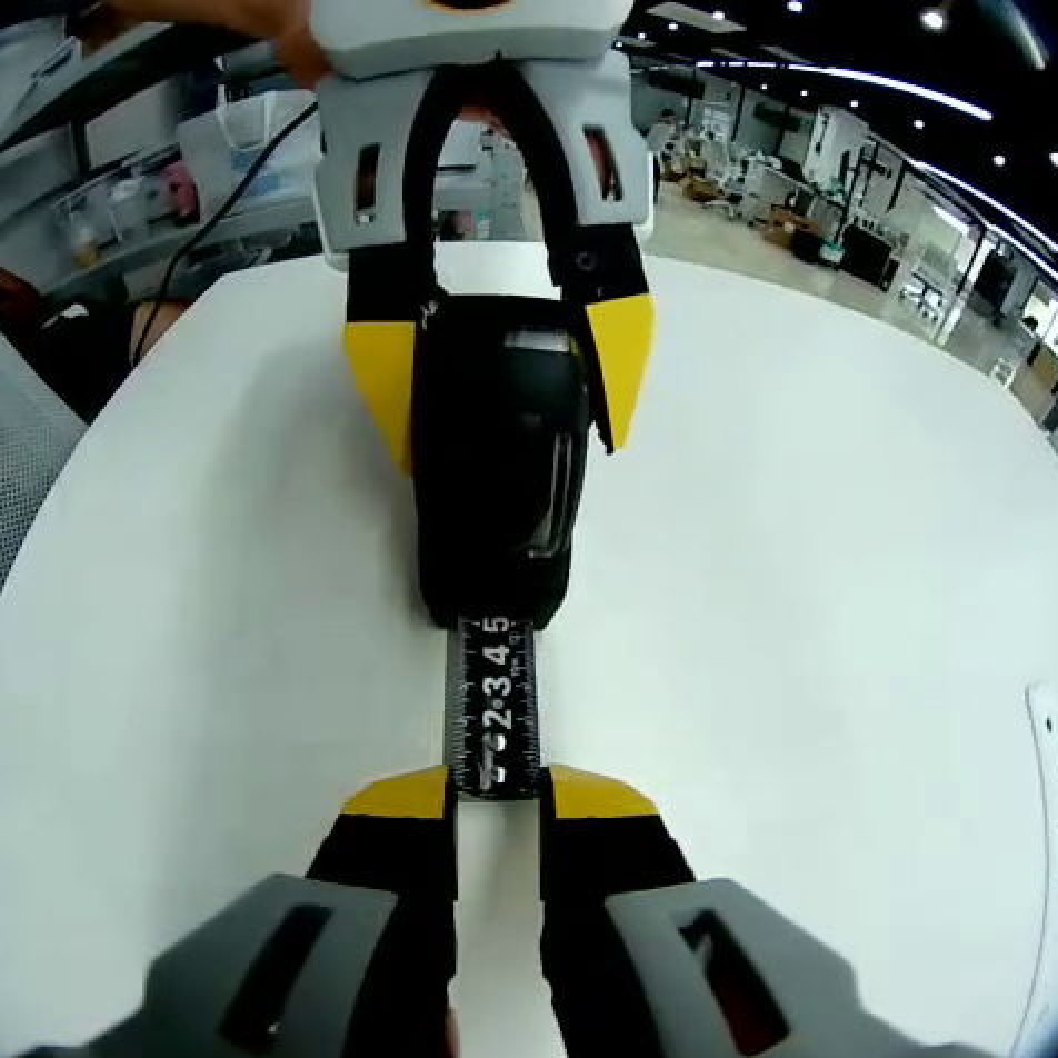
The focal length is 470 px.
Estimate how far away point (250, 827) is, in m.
0.109
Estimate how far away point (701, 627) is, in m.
0.157
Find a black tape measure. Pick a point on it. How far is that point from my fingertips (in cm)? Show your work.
Where the fingertips would meet: pixel (521, 764), depth ≈ 12.5 cm
Black tape measure: pixel (494, 754), depth ≈ 11.9 cm
Forward = object depth − fingertip depth = 11.9 − 12.5 = -0.6 cm
Right of the fingertips ≈ -0.7 cm
Down from the fingertips ≈ -0.6 cm
Distance = √(forward² + right² + down²) = √((-0.6)² + (-0.7)² + (-0.6)²) = 1.1 cm
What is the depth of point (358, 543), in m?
0.171
